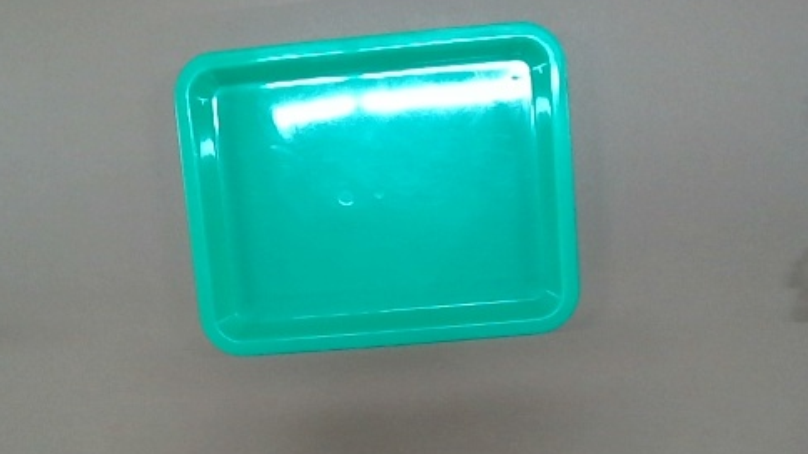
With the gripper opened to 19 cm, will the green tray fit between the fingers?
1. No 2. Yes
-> 1.
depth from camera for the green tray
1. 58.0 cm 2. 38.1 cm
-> 1.
